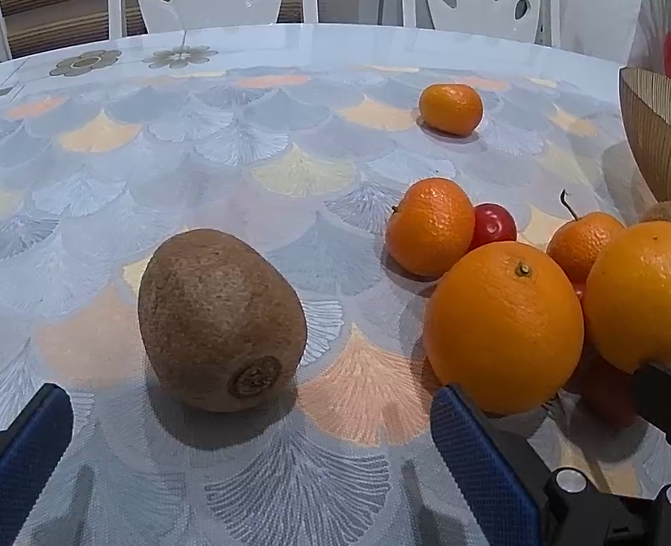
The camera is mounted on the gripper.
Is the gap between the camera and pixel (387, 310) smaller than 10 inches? yep
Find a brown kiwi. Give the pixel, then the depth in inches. (223, 321), 4.4 inches
